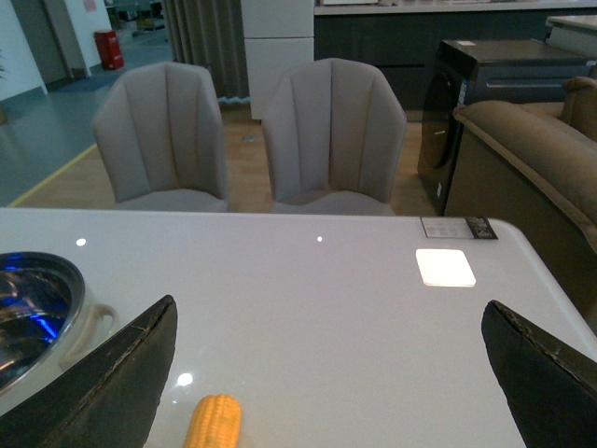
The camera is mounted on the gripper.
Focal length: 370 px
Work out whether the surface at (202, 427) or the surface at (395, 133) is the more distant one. the surface at (395, 133)
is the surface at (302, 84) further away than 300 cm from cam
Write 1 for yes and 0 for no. 0
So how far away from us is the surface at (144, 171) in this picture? 141.4 cm
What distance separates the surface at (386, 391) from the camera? 45.2 cm
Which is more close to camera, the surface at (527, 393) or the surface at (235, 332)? the surface at (527, 393)
